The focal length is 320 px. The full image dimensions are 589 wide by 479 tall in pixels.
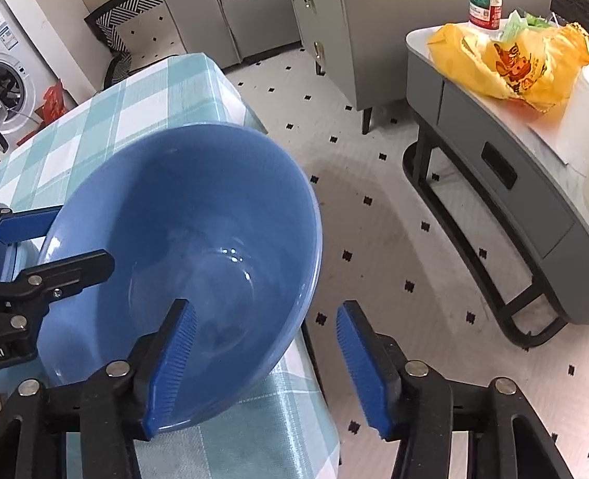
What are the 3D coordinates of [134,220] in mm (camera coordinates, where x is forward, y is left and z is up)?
(200, 110, 13)

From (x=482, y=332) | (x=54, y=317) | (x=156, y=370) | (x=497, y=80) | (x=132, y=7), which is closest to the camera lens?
(x=156, y=370)

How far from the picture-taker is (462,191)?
714 millimetres

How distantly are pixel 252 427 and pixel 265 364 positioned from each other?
96 millimetres

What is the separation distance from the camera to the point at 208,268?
203mm

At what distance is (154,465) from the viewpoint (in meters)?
0.16

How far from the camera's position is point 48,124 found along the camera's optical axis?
96.0 centimetres

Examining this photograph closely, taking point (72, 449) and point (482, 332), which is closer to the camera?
point (72, 449)

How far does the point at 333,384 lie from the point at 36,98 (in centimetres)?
168.4

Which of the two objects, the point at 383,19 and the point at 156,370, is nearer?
the point at 156,370

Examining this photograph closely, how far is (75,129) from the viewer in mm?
389

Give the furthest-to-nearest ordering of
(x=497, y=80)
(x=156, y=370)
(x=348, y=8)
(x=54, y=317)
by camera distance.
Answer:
(x=348, y=8) → (x=497, y=80) → (x=54, y=317) → (x=156, y=370)

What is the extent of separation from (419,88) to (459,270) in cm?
38.6

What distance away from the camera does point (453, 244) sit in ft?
2.16

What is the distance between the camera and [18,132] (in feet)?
3.65

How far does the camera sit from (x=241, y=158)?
171 millimetres

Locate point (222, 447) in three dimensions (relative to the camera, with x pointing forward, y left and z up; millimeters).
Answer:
(163, 41, -129)

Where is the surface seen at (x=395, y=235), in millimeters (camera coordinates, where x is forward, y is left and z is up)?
(699, -228, 8)

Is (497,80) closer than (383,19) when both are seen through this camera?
Yes

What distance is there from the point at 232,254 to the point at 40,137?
1.663 ft

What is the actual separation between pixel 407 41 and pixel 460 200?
39.8cm

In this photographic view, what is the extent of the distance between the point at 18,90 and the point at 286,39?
1.29 metres

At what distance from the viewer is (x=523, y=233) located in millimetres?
404
